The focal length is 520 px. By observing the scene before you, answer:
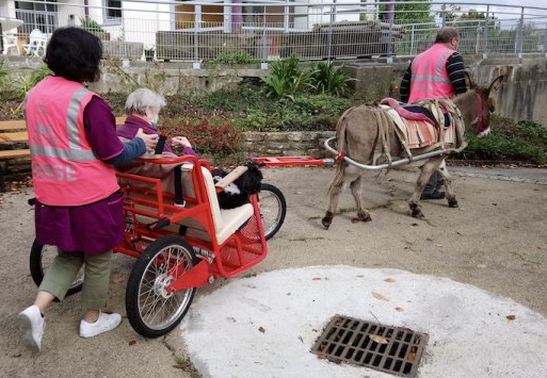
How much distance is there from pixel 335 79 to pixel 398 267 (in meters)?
6.79

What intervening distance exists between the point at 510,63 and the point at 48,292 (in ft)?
45.4

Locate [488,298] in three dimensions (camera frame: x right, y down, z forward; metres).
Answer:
(1.65, 0.84, 4.08)

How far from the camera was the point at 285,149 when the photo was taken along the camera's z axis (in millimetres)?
8929

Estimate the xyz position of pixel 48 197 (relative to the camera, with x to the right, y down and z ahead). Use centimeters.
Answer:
(-133, 5, 304)

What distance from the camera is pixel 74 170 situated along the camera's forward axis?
2.99 meters

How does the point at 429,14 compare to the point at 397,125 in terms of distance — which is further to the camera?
the point at 429,14

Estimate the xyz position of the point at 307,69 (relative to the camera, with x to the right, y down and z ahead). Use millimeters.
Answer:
(724, -2541, 11059)

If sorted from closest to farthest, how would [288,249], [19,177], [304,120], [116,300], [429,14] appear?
1. [116,300]
2. [288,249]
3. [19,177]
4. [304,120]
5. [429,14]

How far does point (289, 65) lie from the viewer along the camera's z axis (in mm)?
10788

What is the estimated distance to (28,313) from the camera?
9.65 ft

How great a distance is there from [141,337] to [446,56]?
4.65m

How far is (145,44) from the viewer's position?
37.4 ft

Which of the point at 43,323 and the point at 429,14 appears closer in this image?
the point at 43,323

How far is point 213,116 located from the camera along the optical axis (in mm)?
9314

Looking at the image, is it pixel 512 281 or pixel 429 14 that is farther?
pixel 429 14

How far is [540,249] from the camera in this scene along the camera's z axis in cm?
515

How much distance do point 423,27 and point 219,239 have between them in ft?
43.3

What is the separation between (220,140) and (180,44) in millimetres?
4068

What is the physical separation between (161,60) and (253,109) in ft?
9.12

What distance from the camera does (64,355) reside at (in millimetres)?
3262

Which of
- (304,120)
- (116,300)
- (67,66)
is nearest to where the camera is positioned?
(67,66)

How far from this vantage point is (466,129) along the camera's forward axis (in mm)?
6448
